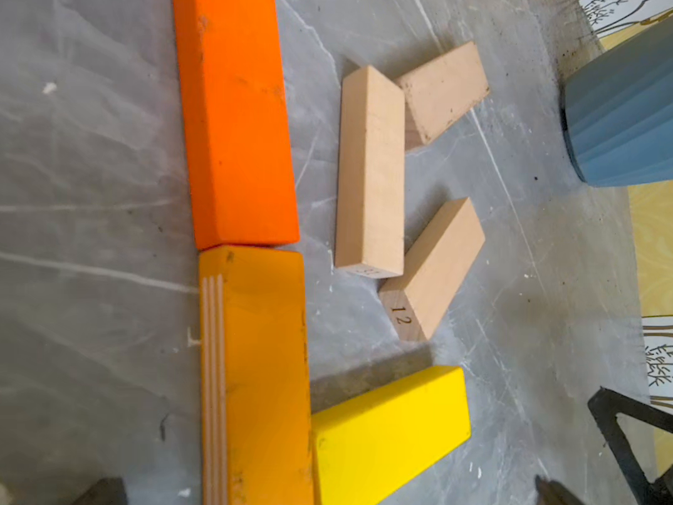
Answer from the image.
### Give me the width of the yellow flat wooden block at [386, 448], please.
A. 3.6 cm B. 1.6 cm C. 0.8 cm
A

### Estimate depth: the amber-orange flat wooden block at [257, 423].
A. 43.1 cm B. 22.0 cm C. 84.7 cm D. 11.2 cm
D

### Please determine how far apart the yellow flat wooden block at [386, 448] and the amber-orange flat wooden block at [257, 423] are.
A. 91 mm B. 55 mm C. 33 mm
B

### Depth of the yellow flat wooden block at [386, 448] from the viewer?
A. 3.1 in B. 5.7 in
B

